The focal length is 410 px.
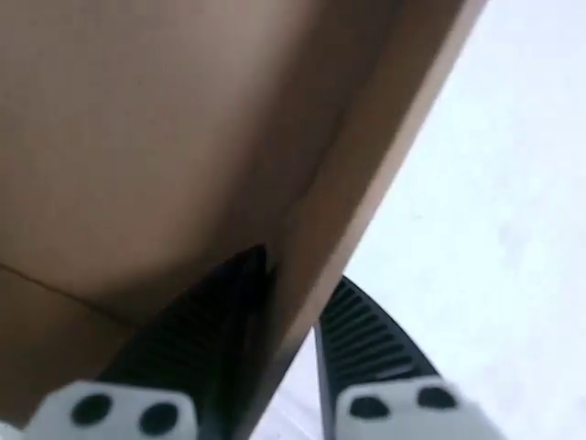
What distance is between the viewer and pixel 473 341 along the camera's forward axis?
0.153 m

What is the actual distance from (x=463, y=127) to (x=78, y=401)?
135 mm

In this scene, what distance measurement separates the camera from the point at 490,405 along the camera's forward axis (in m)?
0.156

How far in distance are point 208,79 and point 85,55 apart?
0.036 metres

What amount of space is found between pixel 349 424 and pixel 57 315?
0.098 m

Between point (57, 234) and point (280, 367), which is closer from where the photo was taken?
point (280, 367)

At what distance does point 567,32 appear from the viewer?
0.143m

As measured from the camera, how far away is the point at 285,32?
130 mm

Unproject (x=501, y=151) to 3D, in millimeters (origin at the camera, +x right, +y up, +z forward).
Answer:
(74, 22, 145)

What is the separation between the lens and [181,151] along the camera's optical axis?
0.132 m

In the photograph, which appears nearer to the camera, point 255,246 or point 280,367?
point 280,367

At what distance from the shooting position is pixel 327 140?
13.5cm

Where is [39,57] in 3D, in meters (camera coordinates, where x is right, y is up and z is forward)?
(-0.073, 0.046, 0.123)

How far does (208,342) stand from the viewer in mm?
95

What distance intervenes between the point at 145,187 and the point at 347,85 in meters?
0.072

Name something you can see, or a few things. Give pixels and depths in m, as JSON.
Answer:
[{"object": "cardboard box", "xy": [182, 118], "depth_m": 0.130}]

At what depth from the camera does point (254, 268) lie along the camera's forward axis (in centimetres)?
12.5
